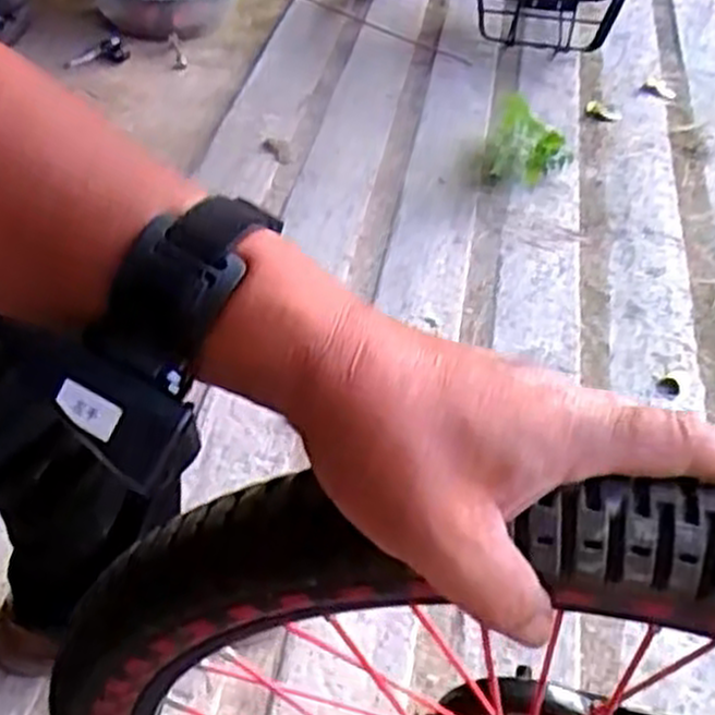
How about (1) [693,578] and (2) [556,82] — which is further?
(2) [556,82]

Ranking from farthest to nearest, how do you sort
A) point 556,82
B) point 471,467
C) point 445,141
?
point 556,82
point 445,141
point 471,467

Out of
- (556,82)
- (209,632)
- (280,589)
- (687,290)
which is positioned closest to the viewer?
(280,589)

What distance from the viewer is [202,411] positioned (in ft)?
3.216

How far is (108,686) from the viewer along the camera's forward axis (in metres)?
0.398

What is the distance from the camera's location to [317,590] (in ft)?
1.068

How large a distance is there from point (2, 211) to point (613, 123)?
131.8 centimetres

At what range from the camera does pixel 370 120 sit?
1.473 meters

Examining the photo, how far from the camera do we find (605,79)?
5.102ft

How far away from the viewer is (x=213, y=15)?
5.431 feet

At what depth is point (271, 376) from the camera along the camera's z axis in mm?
299

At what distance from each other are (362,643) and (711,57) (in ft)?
4.210

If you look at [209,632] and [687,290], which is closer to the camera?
[209,632]

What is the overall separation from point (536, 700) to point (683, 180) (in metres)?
1.062

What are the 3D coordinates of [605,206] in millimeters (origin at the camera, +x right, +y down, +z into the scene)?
(356, -218, 1305)

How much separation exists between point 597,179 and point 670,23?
56.8 centimetres

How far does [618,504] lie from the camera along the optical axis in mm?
296

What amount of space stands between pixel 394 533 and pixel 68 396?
0.122 metres

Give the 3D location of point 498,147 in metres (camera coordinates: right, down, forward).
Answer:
(0.207, -0.312, 1.328)

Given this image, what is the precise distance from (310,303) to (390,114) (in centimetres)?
127.5

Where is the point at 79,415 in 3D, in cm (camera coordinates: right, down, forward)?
(-9.7, 2.0, 29.7)

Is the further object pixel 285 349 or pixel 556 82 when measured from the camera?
pixel 556 82

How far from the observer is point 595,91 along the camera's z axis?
1.537m
